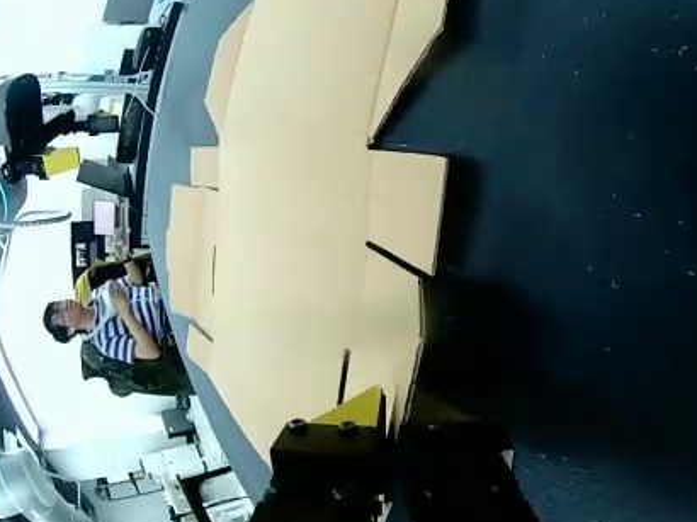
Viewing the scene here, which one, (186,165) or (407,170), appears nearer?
(407,170)

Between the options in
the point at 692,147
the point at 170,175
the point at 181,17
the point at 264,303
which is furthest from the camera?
the point at 181,17

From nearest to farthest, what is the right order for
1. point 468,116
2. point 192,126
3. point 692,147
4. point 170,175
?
point 692,147 → point 468,116 → point 192,126 → point 170,175

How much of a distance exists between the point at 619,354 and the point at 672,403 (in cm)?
2.1

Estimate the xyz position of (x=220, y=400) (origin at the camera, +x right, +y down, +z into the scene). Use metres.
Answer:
(-0.135, 0.141, 0.332)

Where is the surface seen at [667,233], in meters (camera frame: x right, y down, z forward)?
(0.074, -0.007, 0.059)

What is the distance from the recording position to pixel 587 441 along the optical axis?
0.07 metres

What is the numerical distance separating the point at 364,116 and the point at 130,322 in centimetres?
176.4

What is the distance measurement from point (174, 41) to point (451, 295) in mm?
1383

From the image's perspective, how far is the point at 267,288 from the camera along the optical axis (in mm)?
202

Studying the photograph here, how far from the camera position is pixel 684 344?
5.6 centimetres

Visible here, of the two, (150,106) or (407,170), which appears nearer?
(407,170)

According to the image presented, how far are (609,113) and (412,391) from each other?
94 mm

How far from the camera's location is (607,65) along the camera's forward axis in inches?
2.58

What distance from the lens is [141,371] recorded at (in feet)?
5.09

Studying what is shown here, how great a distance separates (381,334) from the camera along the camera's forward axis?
0.13 meters

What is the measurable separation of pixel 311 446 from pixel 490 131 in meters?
0.10

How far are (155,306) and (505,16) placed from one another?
190.6cm

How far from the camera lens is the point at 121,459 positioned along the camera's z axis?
4000 millimetres

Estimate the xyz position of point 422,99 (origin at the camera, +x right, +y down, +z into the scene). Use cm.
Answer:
(2.5, -5.8, 11.6)

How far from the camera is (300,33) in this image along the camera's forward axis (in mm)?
174

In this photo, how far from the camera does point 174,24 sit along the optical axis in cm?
97.3

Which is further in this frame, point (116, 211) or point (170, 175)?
point (116, 211)
